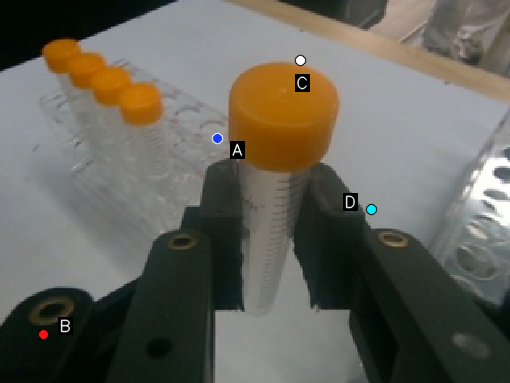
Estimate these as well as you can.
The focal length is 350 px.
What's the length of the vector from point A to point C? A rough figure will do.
About 10 inches.

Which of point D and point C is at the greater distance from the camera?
Point C.

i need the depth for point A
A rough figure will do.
About 9 inches.

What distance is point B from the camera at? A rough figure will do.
About 2 inches.

